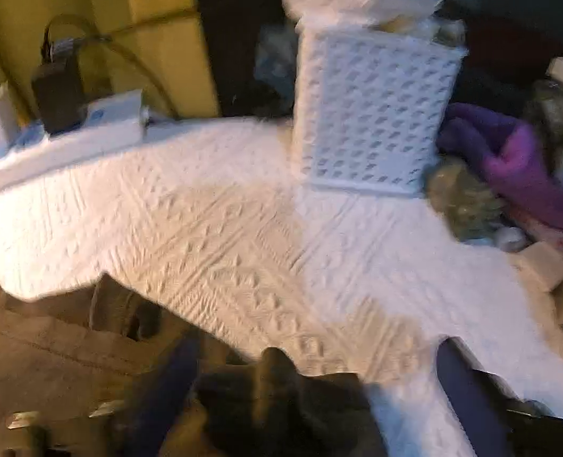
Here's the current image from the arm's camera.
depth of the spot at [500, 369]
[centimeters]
13.7 cm from the camera.

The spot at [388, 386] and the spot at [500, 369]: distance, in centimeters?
About 6.7 cm, straight-line.

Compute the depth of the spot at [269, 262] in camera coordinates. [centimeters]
About 18.6 cm.

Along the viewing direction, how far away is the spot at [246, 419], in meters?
About 0.112 m from the camera.

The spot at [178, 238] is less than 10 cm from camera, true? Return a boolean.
False

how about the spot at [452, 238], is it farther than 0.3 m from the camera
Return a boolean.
False

